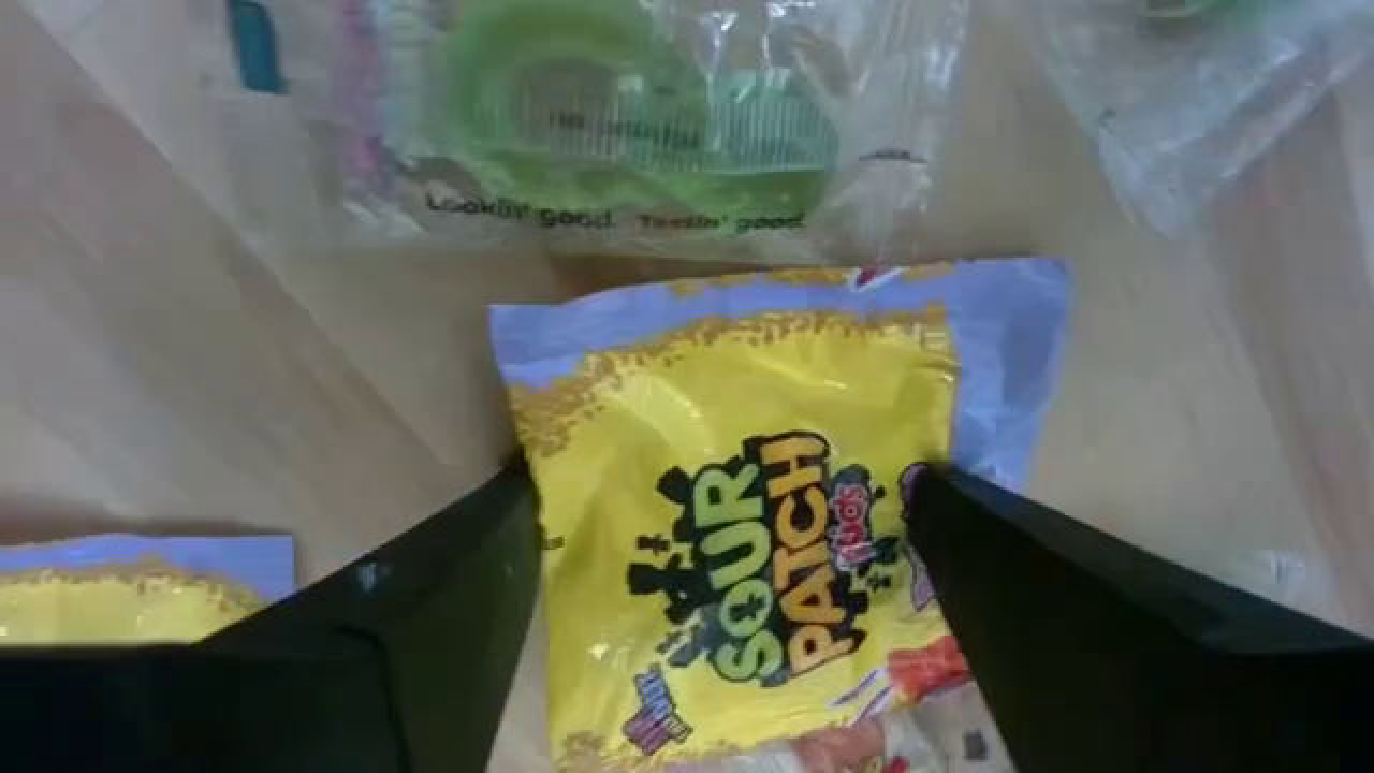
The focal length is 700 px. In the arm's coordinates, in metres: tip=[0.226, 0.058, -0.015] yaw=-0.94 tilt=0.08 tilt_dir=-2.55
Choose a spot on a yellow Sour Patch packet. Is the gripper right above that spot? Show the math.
Yellow Sour Patch packet: pixel (741, 516)
Going straight down, the gripper lands at: (751, 502)
Gap right in the image ≈ -0.004 m
Gap up in the image ≈ 0.009 m
Image right, in the arm's axes = (cos(yaw), sin(yaw)) = (cos(-0.94), sin(-0.94)) = (0.590, -0.808)
Image up, in the arm's axes = (-sin(yaw), cos(yaw)) = (0.808, 0.590)
Move = gap right · image right + gap up · image up = -0.004 · (0.590, -0.808) + 0.009 · (0.808, 0.590) = (0.005, 0.009) m
New position = tip + move = (0.226, 0.058) + (0.005, 0.009) = (0.231, 0.067) m
Length of the move = √(0.005² + 0.009²) = 0.010 m
Lined up (within 0.02 m)? 0.010 < 0.02, so yes
